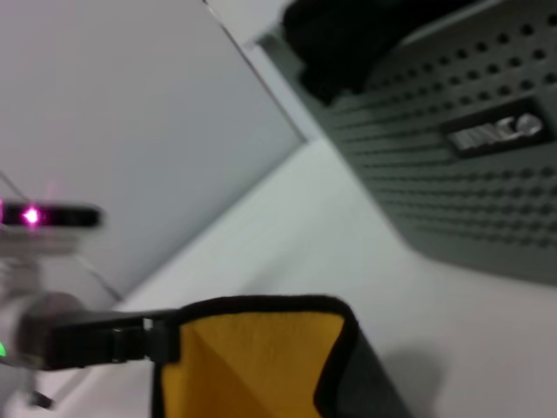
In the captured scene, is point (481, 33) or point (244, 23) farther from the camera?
point (244, 23)

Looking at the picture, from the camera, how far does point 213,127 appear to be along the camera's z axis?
86.0 centimetres

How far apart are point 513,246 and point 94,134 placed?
2.112ft

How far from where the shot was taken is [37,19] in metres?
0.76

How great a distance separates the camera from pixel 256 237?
70.6 cm

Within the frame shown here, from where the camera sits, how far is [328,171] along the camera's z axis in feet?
2.50

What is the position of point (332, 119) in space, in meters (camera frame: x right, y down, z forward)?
(0.032, -0.061, 0.352)

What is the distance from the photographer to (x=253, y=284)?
1.905ft

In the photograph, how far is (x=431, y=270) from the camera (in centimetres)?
41.2

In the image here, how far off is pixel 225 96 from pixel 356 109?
0.58 metres

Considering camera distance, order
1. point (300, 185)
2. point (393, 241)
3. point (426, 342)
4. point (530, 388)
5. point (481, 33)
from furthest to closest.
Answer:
point (300, 185) → point (393, 241) → point (426, 342) → point (530, 388) → point (481, 33)

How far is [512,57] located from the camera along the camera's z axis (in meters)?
0.21

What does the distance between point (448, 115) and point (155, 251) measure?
0.63m

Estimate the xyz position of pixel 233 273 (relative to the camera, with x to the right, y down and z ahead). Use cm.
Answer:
(-6.1, 7.7, 63.7)

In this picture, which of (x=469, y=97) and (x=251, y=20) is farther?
(x=251, y=20)

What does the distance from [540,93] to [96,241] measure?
2.259 feet

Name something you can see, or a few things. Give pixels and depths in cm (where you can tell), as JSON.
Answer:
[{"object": "storage box", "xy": [461, 183], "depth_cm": 30.6}, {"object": "white table", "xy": [365, 243], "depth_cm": 51.3}, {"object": "towel", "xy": [261, 358]}]

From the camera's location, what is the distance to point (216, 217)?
0.86 meters
